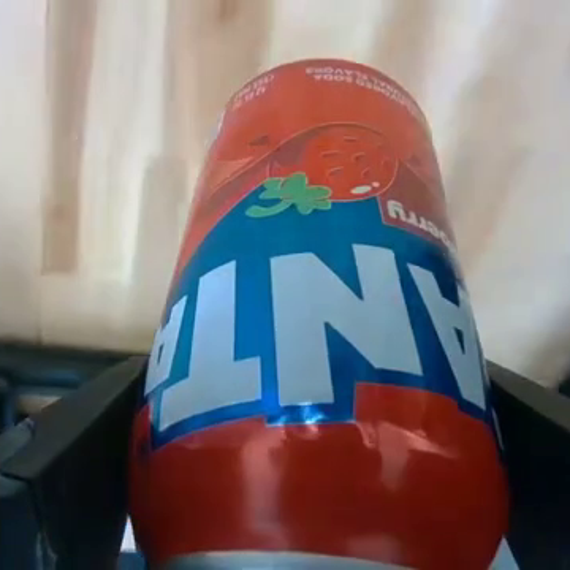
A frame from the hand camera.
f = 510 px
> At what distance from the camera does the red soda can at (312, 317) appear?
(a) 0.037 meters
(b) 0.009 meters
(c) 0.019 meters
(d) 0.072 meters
d
